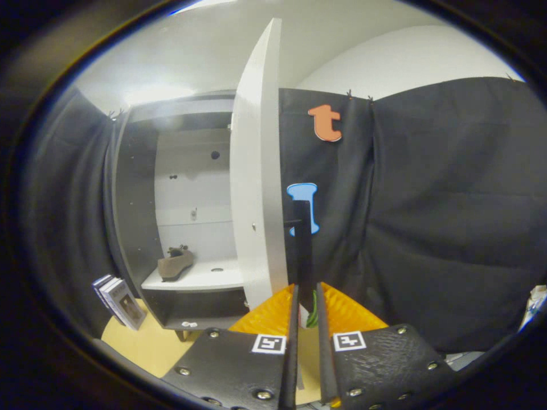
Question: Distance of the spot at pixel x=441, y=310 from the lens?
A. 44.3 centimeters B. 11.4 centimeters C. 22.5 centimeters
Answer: A

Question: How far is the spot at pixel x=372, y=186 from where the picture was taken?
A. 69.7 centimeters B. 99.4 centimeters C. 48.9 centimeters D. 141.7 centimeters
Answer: B

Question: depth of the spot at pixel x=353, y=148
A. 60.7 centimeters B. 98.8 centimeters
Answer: B

